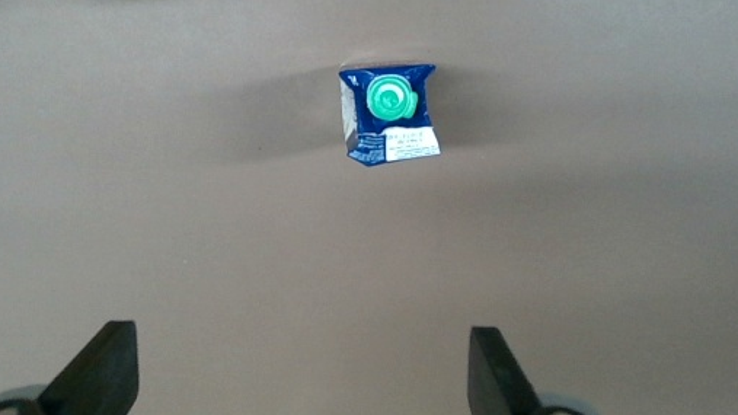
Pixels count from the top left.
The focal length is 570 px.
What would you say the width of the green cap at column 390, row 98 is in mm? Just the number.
35
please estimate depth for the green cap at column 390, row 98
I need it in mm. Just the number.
403
